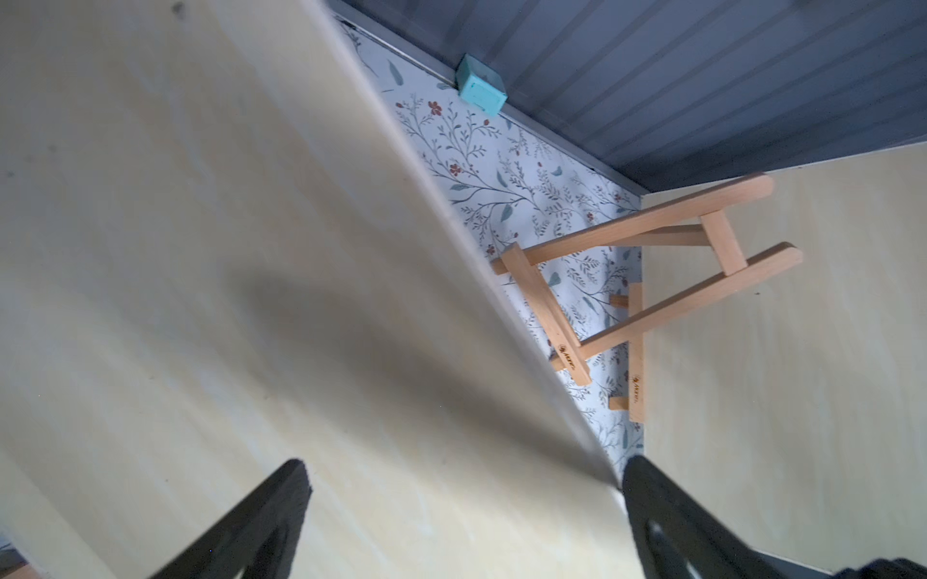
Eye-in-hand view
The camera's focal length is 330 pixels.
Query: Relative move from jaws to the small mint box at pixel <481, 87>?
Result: 2.4 cm to the right, 11.6 cm up and 42.2 cm forward
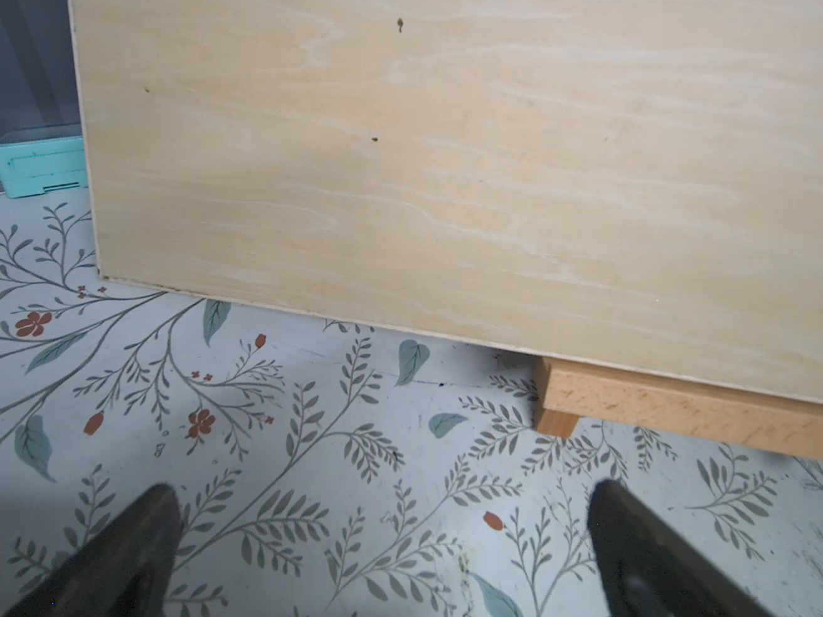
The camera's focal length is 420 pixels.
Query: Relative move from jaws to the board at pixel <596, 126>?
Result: 9.1 cm to the right, 5.6 cm up and 12.1 cm forward
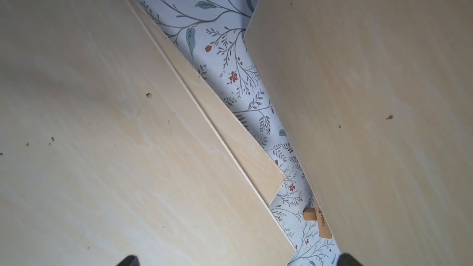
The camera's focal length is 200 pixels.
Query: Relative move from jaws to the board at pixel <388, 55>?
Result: 10.1 cm to the right, 8.0 cm up and 8.4 cm forward
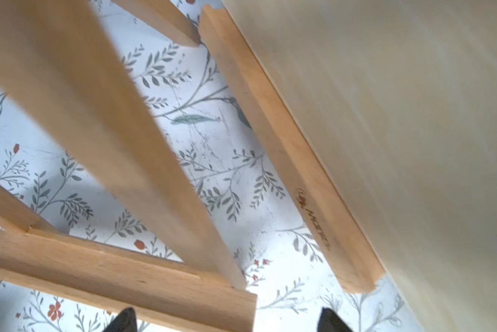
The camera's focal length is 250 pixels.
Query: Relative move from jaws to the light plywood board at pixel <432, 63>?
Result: 5.8 cm to the right, 8.3 cm up and 1.8 cm forward
